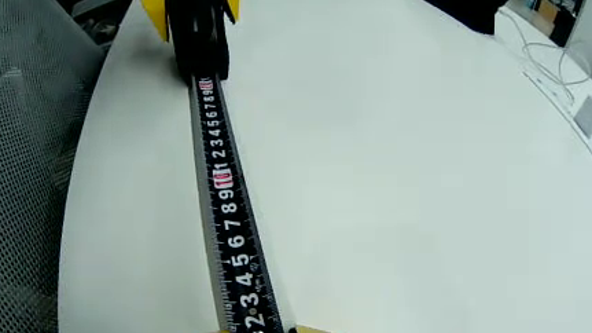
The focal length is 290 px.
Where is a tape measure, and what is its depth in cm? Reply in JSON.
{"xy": [241, 280], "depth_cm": 13.5}
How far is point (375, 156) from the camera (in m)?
0.185
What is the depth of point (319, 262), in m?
0.147
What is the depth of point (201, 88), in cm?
21.9
